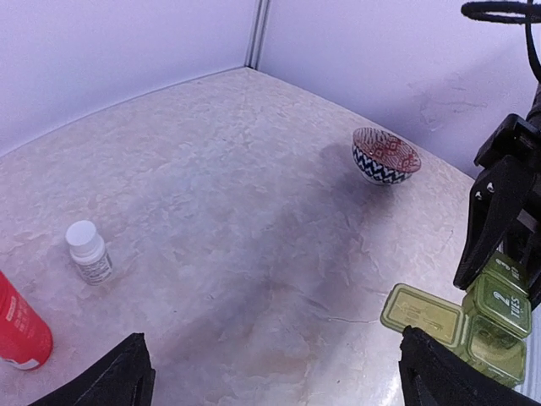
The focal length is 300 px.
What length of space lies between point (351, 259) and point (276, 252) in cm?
8.6

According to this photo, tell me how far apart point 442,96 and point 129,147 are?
2.145ft

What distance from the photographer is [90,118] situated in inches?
17.60

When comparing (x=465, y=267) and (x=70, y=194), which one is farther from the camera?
(x=70, y=194)

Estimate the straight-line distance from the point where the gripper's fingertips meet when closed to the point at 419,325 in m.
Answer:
0.07

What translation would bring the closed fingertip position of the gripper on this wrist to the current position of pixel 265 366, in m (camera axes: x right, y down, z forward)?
(-0.007, 0.085, 0.130)

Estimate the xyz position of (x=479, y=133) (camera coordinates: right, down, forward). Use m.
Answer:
(0.487, -0.164, 0.568)

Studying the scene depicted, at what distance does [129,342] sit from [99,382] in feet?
0.07

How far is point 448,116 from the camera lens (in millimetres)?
598

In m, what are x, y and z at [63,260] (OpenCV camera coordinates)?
(-0.213, 0.058, 0.252)

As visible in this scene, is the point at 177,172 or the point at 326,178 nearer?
the point at 177,172

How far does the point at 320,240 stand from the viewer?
34.2cm

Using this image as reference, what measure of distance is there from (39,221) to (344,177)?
1.397ft

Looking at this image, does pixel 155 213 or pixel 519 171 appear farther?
pixel 155 213

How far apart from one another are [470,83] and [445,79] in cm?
6.1

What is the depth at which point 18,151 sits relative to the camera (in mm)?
352

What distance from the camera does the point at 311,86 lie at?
77.0 cm

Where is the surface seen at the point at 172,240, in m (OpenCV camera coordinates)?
(-0.104, 0.039, 0.302)

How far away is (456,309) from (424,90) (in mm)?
634

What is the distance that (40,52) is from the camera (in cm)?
33.4

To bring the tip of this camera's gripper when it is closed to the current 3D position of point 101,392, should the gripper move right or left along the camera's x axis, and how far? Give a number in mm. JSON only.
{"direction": "left", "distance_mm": 48}

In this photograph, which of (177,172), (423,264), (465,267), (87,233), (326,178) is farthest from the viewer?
(326,178)

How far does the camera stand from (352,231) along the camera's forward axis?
1.192 feet

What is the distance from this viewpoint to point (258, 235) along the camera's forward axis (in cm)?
33.0

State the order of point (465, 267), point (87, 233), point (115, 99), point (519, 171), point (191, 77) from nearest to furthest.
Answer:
point (519, 171)
point (465, 267)
point (87, 233)
point (115, 99)
point (191, 77)

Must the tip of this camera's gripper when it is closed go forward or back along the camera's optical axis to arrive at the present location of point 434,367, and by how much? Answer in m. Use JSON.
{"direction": "back", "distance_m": 0.025}

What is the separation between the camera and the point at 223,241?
31.5 cm
